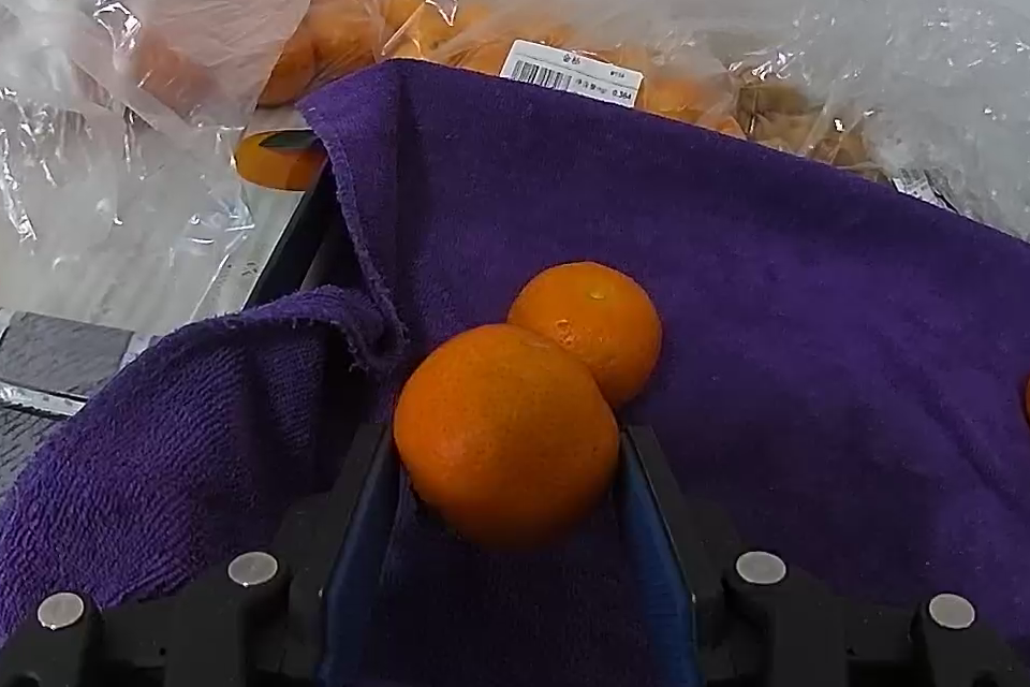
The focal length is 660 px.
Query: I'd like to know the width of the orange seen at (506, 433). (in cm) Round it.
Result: About 4 centimeters
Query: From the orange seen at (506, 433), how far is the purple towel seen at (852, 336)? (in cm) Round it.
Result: About 17 centimeters
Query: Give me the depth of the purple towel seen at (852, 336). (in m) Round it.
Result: About 0.22 meters
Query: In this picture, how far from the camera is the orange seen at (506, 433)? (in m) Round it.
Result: About 0.10 meters
